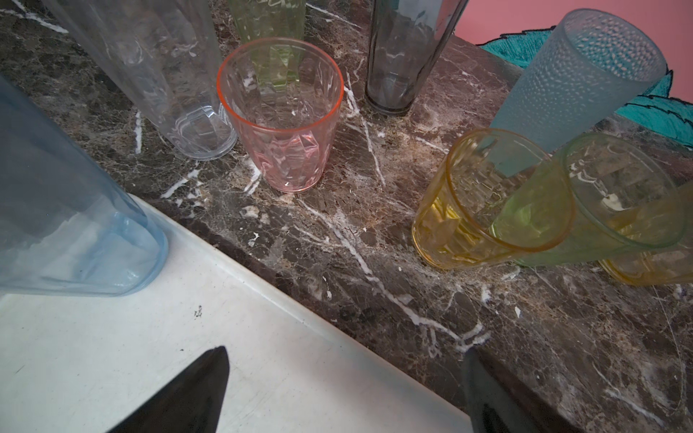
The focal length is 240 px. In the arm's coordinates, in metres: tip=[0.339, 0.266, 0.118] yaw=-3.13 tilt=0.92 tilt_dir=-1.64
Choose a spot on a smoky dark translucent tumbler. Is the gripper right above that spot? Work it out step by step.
Smoky dark translucent tumbler: pixel (412, 26)
Where the gripper would land: (327, 356)
Offset right in the image ≈ 0.063 m
Offset up in the image ≈ 0.234 m
Image right, in the arm's axes = (cos(yaw), sin(yaw)) = (cos(-3.13), sin(-3.13)) = (-1.000, -0.012)
Image up, in the arm's axes = (-sin(yaw), cos(yaw)) = (0.012, -1.000)
Move = offset right · image right + offset up · image up = 0.063 · (-1.000, -0.012) + 0.234 · (0.012, -1.000) = (-0.060, -0.235) m
Goal = tip + move = (0.339, 0.266) + (-0.060, -0.235) = (0.279, 0.031) m
Length of the move = √((-0.060)² + (-0.235)²) = 0.243 m
Lined up (within 0.02 m)? 0.243 ≥ 0.02, so no
